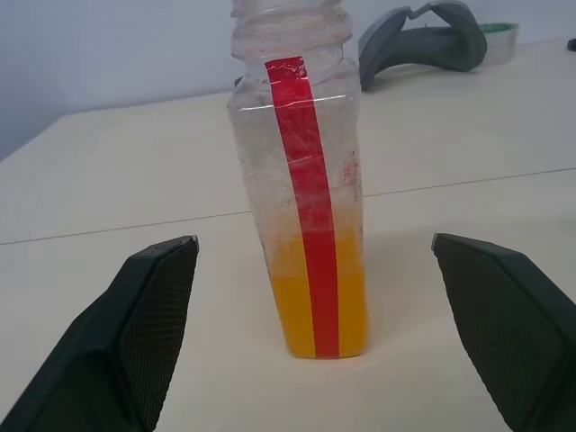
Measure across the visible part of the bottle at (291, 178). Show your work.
Real span ≈ 4.5 cm
Edges: (244, 180), (360, 176)
Span in the image = √((360 - 244)² + (180 - 176)²) = 116 px
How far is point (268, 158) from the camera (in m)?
0.130
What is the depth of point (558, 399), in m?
0.060
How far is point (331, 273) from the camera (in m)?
0.153
